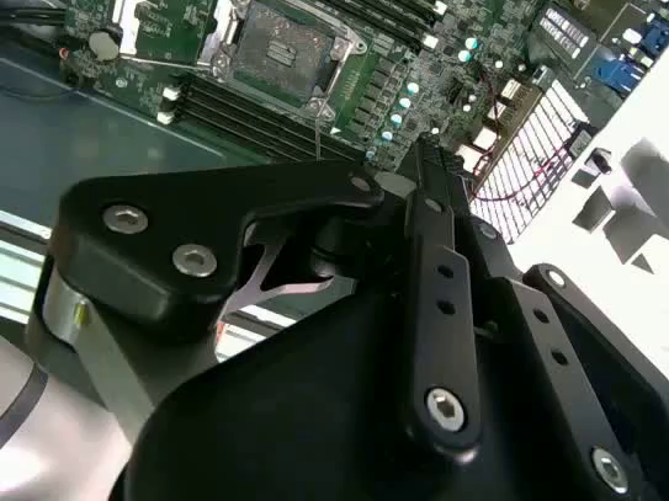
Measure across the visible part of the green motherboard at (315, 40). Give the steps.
Actual span: about 31.5 cm
Opposite edges: (72, 40), (526, 40)
Apparent span = 526 - 72 = 454 px
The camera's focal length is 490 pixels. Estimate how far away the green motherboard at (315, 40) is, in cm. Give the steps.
Depth = focal length * actual span / apparent span = 490 * 31.5 / 454 = 34.0 cm
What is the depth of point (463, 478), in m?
0.062
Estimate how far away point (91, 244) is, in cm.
6.8
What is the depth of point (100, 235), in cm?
6.9
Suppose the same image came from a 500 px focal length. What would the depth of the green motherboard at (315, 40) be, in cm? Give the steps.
Depth = focal length * actual span / apparent span = 500 * 31.5 / 454 = 34.7 cm
